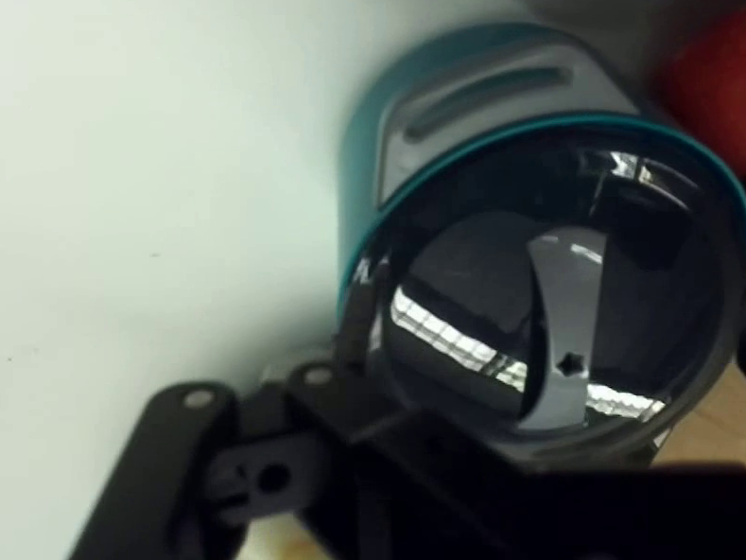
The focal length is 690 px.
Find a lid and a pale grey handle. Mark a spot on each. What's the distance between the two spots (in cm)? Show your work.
Lid: pixel (558, 258), depth ≈ 16.9 cm
Pale grey handle: pixel (427, 123), depth ≈ 15.6 cm
Difference in the image plane ≈ 4.5 cm
Depth difference = 16.9 - 15.6 = 1.3 cm
Total distance = √(difference in the image plane² + depth difference²) = √(4.5² + 1.3²) = 4.7 cm
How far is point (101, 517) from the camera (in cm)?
8.5
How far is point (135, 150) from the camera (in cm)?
23.1
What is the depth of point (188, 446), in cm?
9.8
